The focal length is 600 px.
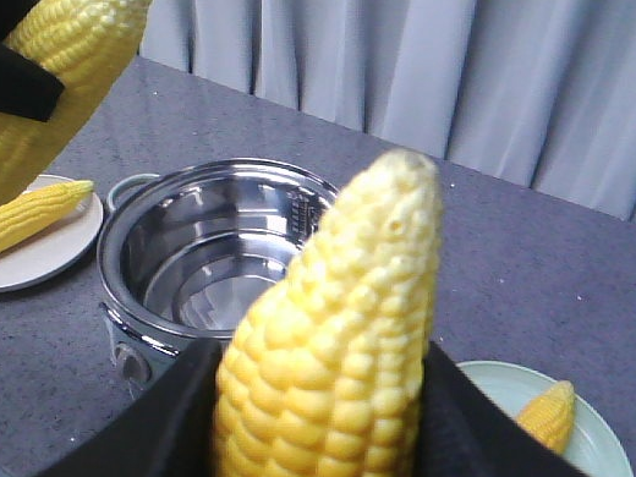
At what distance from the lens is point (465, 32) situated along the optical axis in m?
0.739

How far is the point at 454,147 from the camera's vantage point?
2.789 ft

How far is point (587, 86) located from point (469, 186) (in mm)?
185

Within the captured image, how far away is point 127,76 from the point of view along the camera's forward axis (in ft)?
3.342

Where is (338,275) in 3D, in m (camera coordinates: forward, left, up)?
(0.099, -0.003, -0.006)

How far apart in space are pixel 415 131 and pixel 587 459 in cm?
49.2

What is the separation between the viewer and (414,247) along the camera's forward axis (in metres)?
0.099

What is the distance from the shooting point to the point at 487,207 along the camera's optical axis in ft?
2.567

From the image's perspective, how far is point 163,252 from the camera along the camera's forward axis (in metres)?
0.616

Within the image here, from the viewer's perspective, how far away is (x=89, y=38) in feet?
0.832

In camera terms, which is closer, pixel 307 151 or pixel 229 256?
pixel 229 256

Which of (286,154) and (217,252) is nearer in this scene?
(217,252)

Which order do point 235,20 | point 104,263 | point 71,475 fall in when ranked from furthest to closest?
point 235,20 → point 104,263 → point 71,475

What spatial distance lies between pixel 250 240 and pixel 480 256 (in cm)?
27.2

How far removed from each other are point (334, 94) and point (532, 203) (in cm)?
32.8

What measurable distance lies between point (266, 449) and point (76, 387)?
538 mm

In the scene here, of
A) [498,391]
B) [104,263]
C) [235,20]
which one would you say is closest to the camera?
[104,263]

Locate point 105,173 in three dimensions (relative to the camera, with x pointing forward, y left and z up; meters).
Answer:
(0.824, 0.289, 0.089)

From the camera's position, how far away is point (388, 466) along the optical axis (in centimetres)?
9.9

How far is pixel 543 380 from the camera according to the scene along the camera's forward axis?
558 mm

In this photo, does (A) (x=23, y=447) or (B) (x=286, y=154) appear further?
(B) (x=286, y=154)

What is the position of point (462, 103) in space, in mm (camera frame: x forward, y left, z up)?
(810, -194, 182)

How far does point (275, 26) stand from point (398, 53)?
18.6 cm
